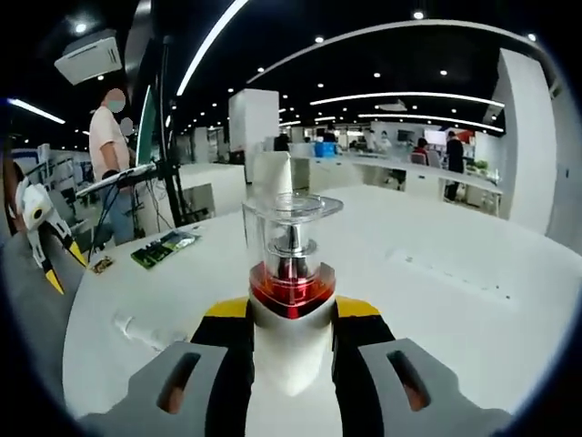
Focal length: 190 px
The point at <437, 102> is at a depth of 3.48 m.
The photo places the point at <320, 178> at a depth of 3.02 m.
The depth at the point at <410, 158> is 3.43 m.
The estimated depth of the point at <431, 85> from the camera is 2.73 m.
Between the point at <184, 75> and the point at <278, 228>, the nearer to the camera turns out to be the point at <278, 228>.
